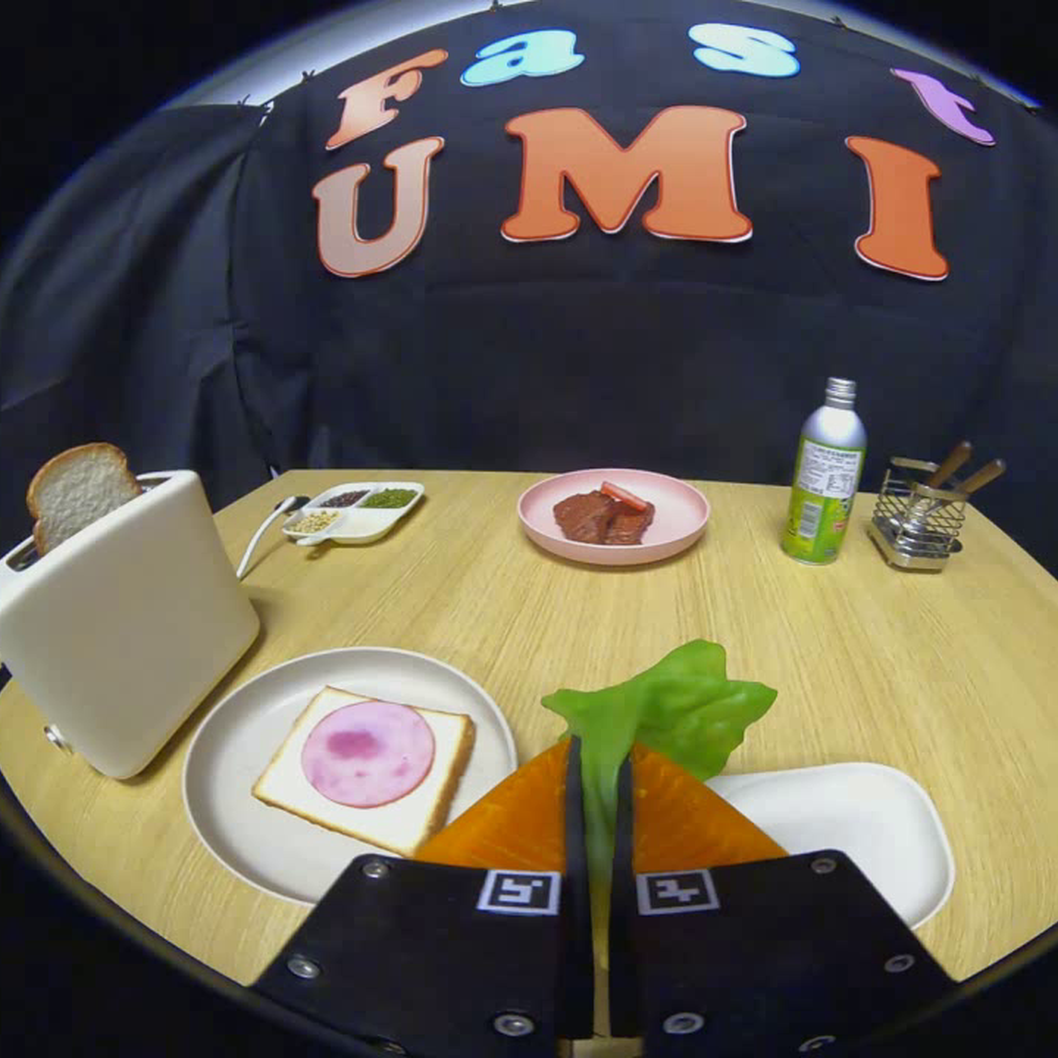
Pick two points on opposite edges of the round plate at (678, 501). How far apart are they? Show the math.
True size ≈ 21.2 cm
Opposite edges: (520, 517), (707, 517)
Apparent size = 707 − 520 = 187 px
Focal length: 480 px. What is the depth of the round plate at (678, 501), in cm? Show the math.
Distance = focal length × true size ÷ apparent size = 480 × 21.2 ÷ 187 = 54.4 cm
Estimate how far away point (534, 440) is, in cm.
79.6
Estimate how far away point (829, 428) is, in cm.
39.7
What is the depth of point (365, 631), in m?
0.360
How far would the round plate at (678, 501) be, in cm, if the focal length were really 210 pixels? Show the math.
Distance = focal length × true size ÷ apparent size = 210 × 21.2 ÷ 187 = 23.8 cm
